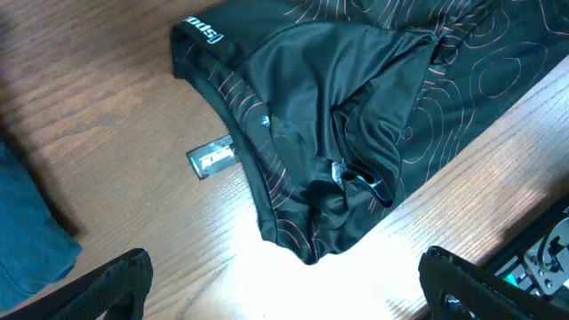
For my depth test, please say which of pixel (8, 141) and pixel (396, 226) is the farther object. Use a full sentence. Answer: Comparing pixel (8, 141) with pixel (396, 226), the object at greater depth is pixel (396, 226).
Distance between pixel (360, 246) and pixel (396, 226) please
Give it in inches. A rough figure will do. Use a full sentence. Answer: The actual distance between pixel (360, 246) and pixel (396, 226) is close to 2 in.
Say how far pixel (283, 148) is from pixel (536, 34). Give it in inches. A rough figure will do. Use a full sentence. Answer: Pixel (283, 148) and pixel (536, 34) sit about 13 in from each other.
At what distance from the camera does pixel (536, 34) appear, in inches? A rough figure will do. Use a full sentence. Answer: Pixel (536, 34) appears at a camera distance of 14 in.
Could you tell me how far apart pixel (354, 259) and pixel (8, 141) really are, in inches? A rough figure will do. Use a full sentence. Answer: The vector from pixel (354, 259) to pixel (8, 141) has a length of 14 in.
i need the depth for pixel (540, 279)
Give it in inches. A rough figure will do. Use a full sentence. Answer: Measured from the camera, pixel (540, 279) is 14 in away.
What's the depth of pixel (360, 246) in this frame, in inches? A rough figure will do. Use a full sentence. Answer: Along the camera's viewing axis, pixel (360, 246) is 13 in out.
